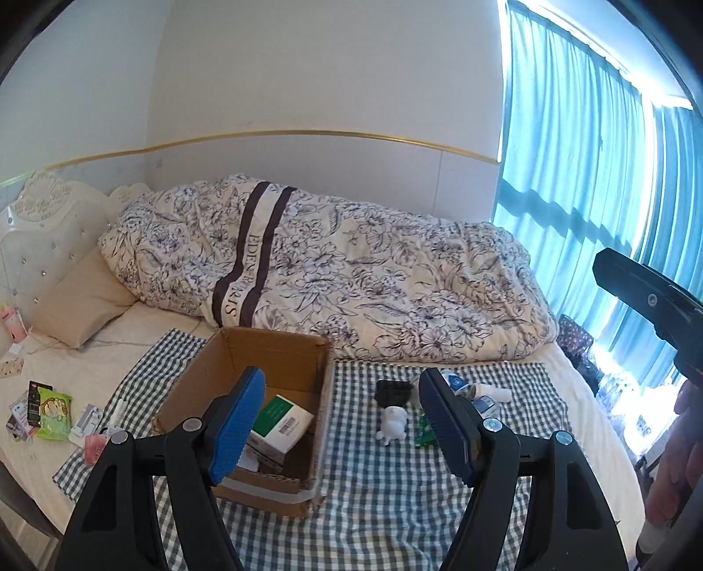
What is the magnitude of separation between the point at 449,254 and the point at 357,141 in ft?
2.479

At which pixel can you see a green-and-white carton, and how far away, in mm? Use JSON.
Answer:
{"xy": [281, 417], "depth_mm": 391}

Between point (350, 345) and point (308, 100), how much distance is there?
47.11 inches

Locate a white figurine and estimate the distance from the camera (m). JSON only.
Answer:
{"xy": [393, 424], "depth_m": 0.455}

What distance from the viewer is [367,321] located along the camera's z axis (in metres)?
0.655

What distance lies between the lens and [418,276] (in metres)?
0.793

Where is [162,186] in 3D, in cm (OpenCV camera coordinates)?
(-109.3, -70.9, 129.2)

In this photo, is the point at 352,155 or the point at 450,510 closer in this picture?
the point at 450,510

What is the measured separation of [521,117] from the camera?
978 mm

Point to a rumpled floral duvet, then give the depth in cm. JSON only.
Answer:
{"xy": [334, 272], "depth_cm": 82.5}

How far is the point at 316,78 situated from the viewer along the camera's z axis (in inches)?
39.60

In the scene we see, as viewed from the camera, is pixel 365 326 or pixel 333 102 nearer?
pixel 365 326

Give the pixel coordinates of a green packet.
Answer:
(424,431)

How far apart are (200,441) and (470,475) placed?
84 mm

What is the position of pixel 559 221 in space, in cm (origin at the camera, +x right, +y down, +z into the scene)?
(136.5, -49.7, 121.9)

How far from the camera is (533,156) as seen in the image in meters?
1.095

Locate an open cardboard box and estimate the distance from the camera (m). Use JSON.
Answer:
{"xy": [286, 352], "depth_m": 0.497}

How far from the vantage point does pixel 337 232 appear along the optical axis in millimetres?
890

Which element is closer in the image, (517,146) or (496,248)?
(496,248)

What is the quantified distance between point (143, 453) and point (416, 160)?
1.394 metres

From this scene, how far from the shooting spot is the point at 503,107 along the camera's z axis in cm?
95.1

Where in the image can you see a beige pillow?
(79,303)

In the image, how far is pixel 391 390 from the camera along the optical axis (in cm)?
52.0
